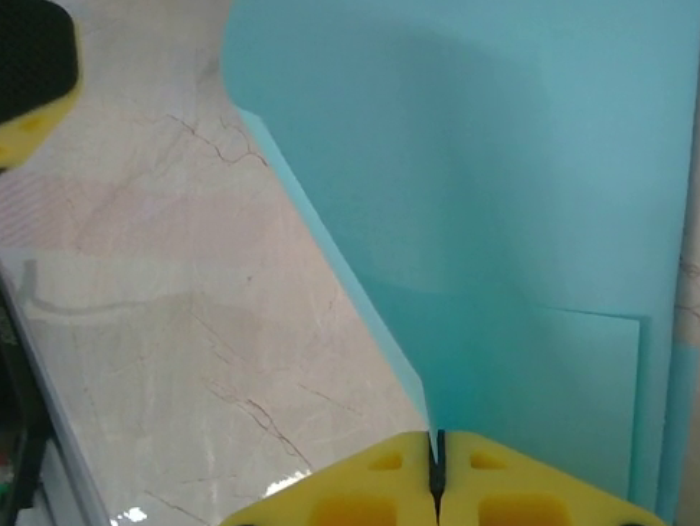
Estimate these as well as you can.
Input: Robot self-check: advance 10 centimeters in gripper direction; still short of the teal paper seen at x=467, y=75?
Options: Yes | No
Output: No
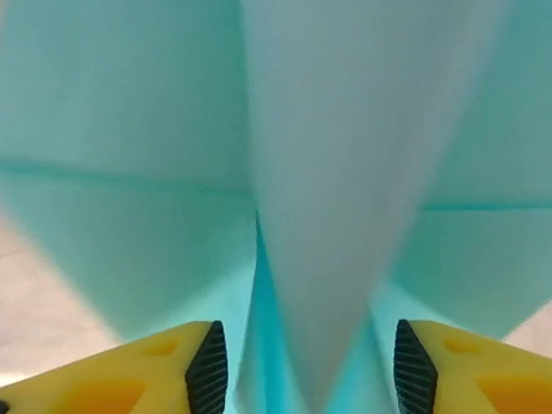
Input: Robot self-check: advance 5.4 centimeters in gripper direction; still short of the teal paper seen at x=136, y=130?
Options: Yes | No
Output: No
